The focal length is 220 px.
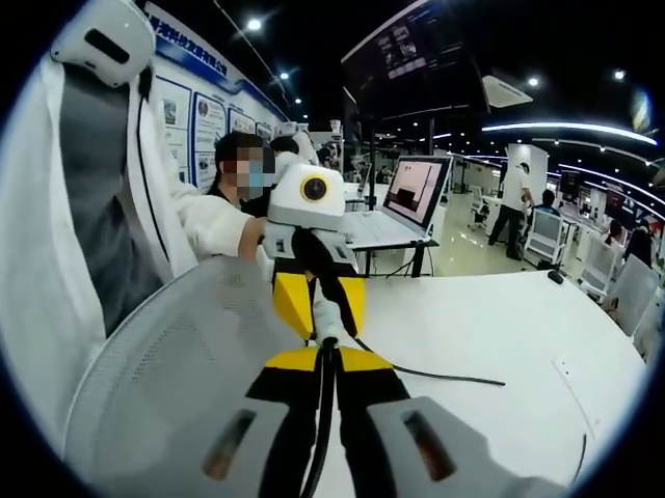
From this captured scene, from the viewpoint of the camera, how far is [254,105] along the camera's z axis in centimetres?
268.6

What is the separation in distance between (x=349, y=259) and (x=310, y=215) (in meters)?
0.062

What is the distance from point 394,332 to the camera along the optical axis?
44.7cm

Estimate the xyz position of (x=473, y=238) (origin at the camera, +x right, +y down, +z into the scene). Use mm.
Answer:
(2567, -218, 3378)

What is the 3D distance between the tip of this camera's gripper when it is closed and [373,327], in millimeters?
369

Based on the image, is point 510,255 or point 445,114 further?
point 510,255

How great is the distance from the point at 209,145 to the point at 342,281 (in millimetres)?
2315

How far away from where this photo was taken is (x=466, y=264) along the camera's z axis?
243.3cm

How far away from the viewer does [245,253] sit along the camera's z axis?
0.281 meters

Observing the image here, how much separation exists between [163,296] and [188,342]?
0.060m

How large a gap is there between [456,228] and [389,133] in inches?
101.95

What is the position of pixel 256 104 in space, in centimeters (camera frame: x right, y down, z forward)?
(-119.8, -230.2, 273.1)

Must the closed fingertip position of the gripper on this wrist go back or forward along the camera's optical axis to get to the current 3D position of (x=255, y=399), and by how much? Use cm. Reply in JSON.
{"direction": "back", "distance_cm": 6.8}

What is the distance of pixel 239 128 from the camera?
92.52 inches

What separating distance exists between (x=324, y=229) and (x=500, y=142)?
20.737ft

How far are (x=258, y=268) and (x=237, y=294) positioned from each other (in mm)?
75

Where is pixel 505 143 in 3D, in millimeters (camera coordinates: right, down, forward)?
(4469, -2749, 3786)

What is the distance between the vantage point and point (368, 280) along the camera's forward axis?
0.664 meters

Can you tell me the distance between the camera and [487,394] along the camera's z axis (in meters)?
0.254

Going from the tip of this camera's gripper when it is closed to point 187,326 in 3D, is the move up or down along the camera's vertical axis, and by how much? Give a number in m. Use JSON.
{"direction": "down", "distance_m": 0.026}

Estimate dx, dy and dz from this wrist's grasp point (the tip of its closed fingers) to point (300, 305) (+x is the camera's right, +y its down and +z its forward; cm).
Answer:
(-2.6, -2.3, 2.1)

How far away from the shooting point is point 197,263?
254 mm

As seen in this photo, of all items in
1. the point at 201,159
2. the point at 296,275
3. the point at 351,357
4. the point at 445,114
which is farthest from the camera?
the point at 201,159

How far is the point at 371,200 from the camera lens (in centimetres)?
144.0

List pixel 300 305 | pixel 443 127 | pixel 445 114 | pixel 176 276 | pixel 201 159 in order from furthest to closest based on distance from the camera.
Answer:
1. pixel 443 127
2. pixel 201 159
3. pixel 445 114
4. pixel 176 276
5. pixel 300 305

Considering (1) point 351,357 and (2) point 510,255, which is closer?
(1) point 351,357

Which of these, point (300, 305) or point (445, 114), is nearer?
point (300, 305)
